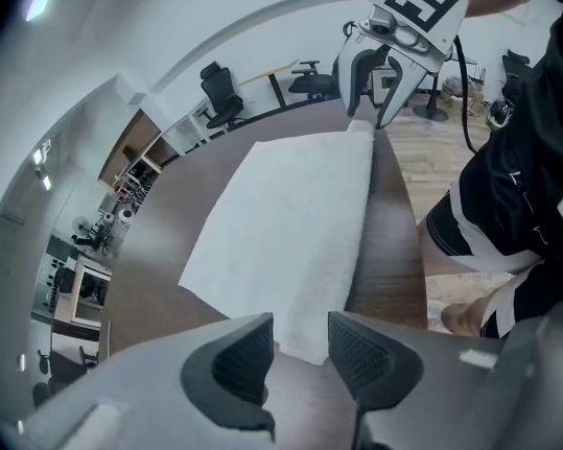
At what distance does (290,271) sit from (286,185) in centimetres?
12.6

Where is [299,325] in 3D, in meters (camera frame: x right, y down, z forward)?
(0.015, 0.093, 0.129)

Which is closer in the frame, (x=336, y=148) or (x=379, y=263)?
(x=379, y=263)

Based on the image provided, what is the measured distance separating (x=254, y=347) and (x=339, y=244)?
0.12 meters

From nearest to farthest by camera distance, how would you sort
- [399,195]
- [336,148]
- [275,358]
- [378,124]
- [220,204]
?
[275,358] < [399,195] < [378,124] < [336,148] < [220,204]

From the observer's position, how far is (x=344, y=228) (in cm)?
15.8

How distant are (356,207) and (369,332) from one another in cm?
13.4

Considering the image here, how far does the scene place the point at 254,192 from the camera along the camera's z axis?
24.7cm

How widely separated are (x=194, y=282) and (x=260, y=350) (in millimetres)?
175

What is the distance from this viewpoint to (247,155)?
32.3cm

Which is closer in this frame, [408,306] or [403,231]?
[408,306]

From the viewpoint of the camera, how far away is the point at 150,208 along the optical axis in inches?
17.57

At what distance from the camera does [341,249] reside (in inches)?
5.86

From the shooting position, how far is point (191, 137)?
2642 mm

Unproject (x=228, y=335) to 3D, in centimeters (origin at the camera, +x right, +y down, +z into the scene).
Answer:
(-2.6, 5.1, 6.3)

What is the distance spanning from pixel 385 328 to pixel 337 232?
10.9 centimetres

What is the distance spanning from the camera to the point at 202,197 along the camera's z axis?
312 millimetres

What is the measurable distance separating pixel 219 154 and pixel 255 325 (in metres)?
0.42

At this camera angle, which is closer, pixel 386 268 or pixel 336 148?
pixel 386 268

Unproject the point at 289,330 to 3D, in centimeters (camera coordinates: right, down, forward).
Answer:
(0.6, 9.9, 12.9)

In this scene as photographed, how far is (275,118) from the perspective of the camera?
37.8cm

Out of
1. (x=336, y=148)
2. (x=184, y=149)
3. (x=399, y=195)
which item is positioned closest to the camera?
(x=399, y=195)

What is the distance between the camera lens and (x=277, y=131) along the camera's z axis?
329mm
